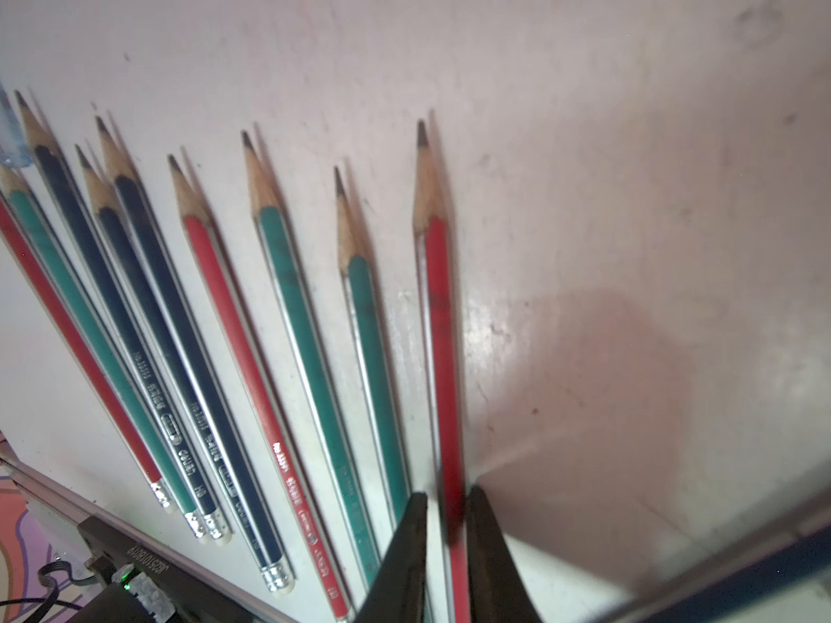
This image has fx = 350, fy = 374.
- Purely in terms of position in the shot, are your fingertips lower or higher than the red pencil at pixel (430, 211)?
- Lower
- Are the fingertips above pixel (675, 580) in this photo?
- Yes
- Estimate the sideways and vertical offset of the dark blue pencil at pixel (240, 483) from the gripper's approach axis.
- 8.7 cm to the left, 3.5 cm down
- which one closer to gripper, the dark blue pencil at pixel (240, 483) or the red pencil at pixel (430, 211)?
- The red pencil
